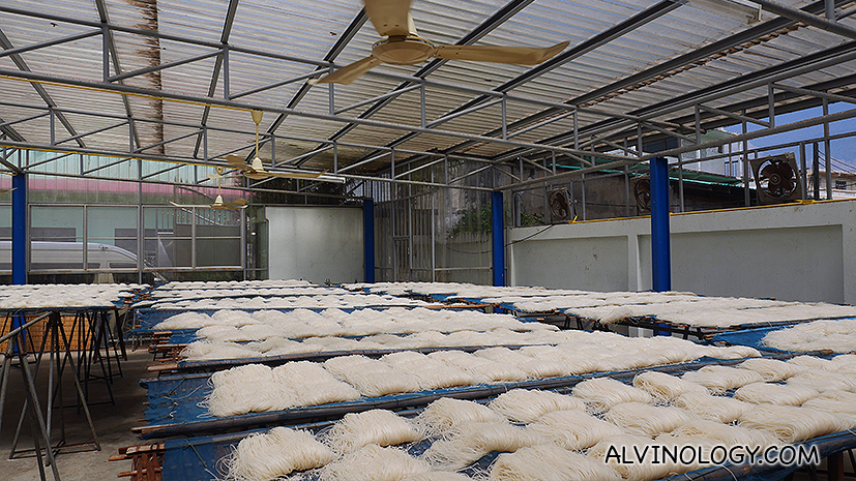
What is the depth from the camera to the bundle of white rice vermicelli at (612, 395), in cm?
260.0
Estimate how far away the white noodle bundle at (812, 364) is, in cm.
328.5
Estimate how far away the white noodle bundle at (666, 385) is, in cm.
270.7
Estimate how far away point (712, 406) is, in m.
2.414
